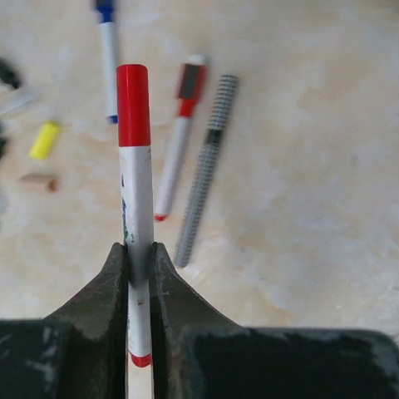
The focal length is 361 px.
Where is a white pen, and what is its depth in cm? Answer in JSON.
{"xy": [136, 199], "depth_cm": 13.7}
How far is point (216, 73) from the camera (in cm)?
23.5
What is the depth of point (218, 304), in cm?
24.3
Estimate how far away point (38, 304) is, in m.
0.303
